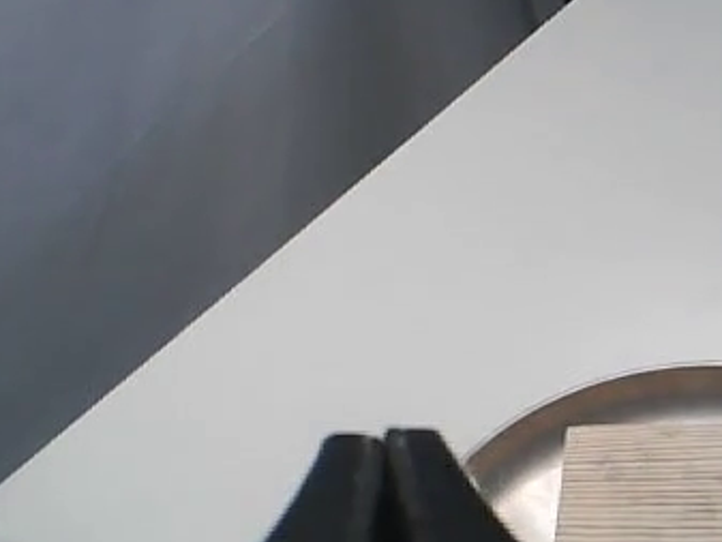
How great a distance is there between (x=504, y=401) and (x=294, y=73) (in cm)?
73.1

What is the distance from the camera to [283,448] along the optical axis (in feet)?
1.823

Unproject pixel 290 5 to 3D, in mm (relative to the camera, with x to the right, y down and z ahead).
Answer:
(-77, -290, 1151)

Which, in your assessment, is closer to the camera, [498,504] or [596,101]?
[498,504]

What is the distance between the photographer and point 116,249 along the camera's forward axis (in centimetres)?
111.8

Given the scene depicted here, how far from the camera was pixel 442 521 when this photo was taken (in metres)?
0.093

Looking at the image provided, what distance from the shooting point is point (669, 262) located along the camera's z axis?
554 millimetres

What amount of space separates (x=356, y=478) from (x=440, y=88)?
1.248 meters

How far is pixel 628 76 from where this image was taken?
692mm

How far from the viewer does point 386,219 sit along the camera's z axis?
26.39 inches

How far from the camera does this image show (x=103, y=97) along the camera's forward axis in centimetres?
106.0

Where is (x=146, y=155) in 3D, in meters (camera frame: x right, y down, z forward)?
(-0.224, -0.121, 1.107)

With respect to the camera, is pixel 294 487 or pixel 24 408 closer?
pixel 294 487

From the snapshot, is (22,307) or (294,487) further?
(22,307)

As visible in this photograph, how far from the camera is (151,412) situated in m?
0.615

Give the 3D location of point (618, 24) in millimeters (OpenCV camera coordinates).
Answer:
(181, -173, 742)

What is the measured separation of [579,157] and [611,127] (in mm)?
31

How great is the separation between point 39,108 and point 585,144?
0.586m

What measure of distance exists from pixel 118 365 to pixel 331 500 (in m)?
1.100

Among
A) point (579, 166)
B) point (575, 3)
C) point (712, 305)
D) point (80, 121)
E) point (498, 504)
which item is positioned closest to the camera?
point (498, 504)

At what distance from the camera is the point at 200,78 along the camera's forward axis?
1.115m

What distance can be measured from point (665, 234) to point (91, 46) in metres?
0.664

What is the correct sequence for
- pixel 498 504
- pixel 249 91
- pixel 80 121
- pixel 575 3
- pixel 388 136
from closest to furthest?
1. pixel 498 504
2. pixel 575 3
3. pixel 80 121
4. pixel 249 91
5. pixel 388 136
